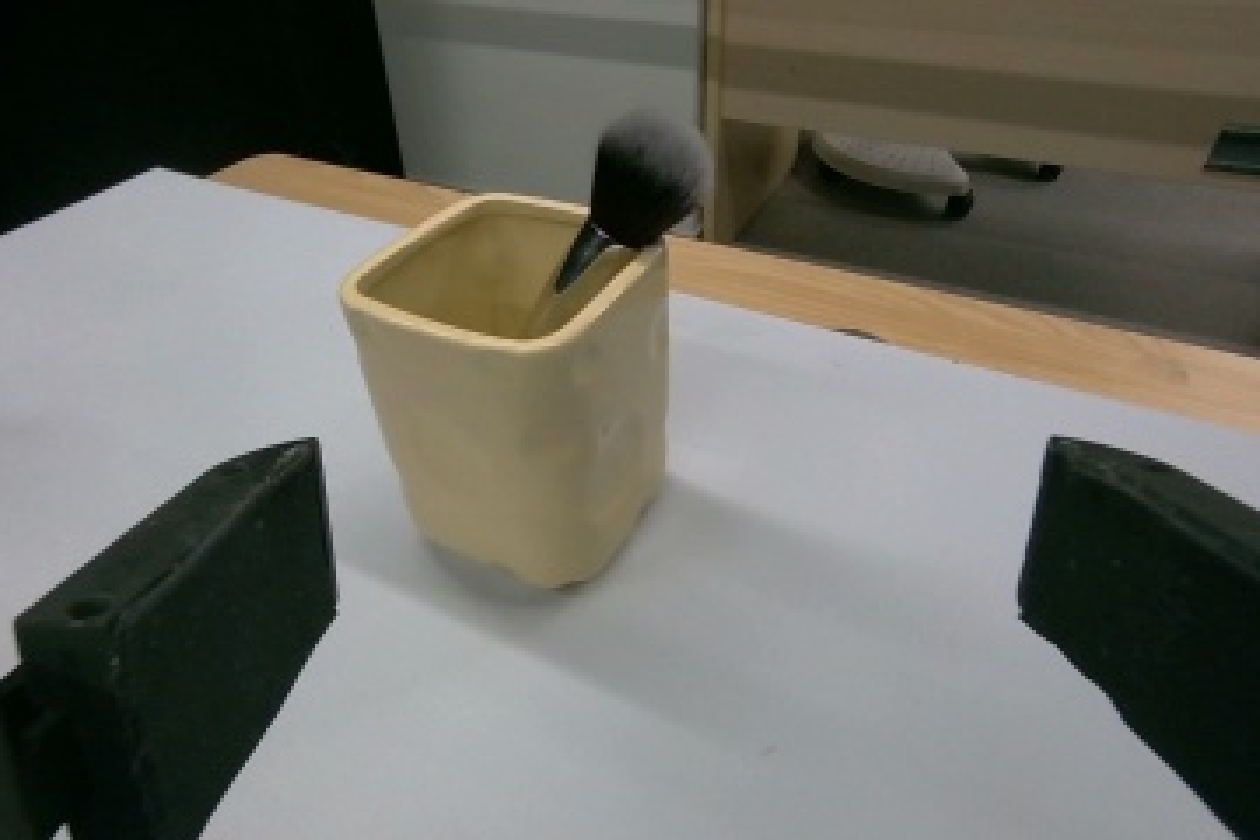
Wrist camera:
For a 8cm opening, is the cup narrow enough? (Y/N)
N
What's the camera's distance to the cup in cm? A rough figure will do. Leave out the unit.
21
